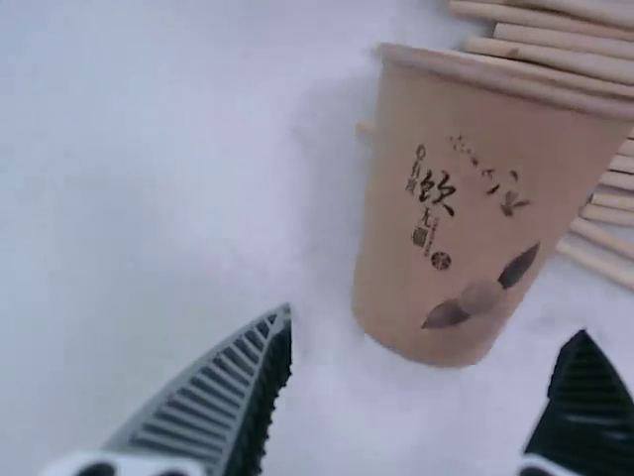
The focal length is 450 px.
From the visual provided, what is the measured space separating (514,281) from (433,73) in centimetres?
5.7

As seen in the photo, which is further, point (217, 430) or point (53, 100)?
point (53, 100)

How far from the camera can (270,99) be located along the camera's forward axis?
186mm

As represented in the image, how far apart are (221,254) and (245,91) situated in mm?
72

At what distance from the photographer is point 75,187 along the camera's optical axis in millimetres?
216

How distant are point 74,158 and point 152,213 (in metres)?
0.05

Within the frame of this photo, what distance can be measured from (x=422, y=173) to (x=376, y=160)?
0.060 feet

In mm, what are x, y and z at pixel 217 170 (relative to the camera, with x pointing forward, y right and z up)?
(198, -39, 27)

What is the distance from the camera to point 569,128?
0.325ft

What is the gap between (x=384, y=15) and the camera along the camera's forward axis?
6.69 inches

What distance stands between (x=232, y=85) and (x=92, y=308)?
5.19 inches

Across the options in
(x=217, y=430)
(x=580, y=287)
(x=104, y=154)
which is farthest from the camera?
(x=104, y=154)

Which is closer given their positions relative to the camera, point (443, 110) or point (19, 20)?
point (443, 110)

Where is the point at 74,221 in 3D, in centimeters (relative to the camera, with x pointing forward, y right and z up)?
(22.0, -11.3, 0.5)

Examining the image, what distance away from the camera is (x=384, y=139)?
126 mm

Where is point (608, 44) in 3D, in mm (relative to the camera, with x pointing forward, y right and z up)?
(151, 102, 63)

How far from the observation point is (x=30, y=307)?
0.24m

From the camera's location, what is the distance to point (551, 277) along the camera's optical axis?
0.571 ft

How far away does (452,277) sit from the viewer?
0.394 ft

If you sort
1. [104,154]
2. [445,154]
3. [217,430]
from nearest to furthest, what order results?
1. [217,430]
2. [445,154]
3. [104,154]

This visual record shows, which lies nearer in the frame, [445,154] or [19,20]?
[445,154]

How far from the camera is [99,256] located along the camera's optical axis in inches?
8.69

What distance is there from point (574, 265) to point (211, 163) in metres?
0.15
